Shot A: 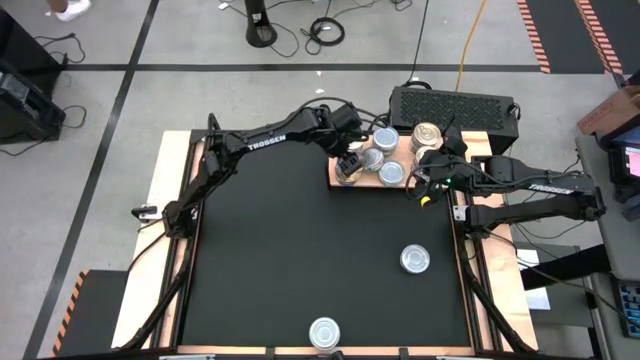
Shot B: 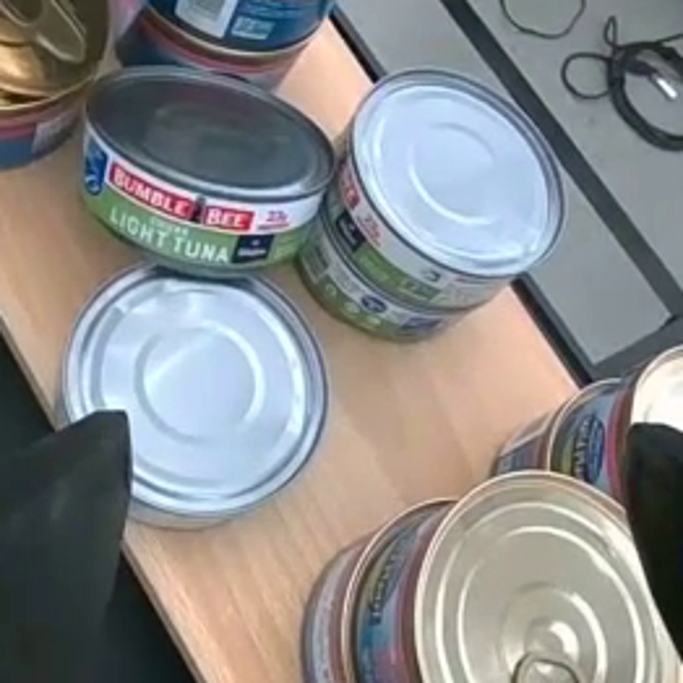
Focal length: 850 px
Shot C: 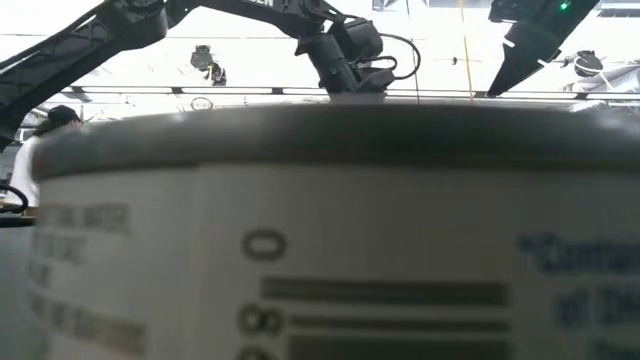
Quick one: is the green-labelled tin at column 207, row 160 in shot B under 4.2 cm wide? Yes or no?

No.

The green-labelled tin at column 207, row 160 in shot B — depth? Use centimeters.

27 cm.

